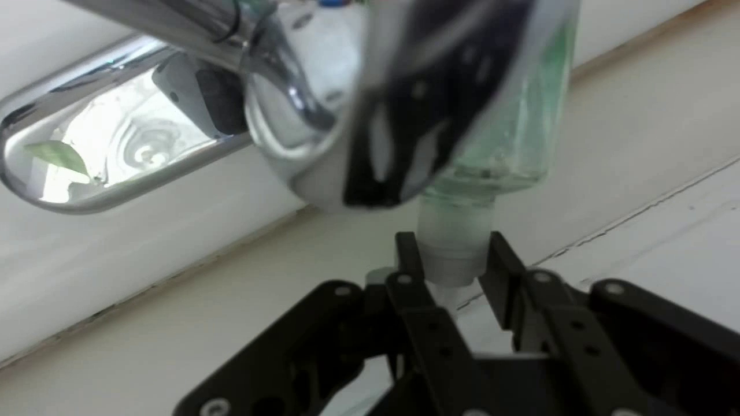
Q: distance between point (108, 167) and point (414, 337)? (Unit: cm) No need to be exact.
16 cm
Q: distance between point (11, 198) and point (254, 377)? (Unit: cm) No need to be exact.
16 cm
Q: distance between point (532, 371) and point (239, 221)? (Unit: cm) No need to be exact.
17 cm
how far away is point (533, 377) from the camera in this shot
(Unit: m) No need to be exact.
0.09 m
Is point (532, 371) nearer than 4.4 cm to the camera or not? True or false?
false
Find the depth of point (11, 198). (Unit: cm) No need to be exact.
18 cm
